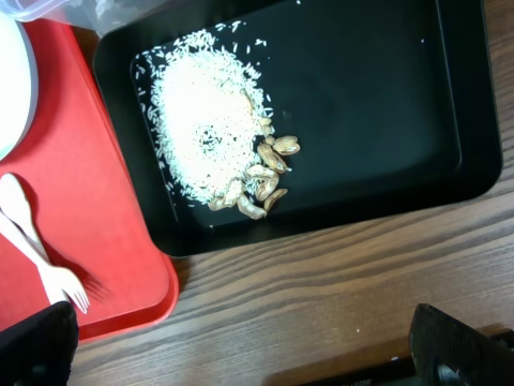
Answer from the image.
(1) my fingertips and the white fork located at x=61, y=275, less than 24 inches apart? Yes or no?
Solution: yes
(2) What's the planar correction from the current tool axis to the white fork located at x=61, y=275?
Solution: left: 7.4 inches, down: 6.0 inches
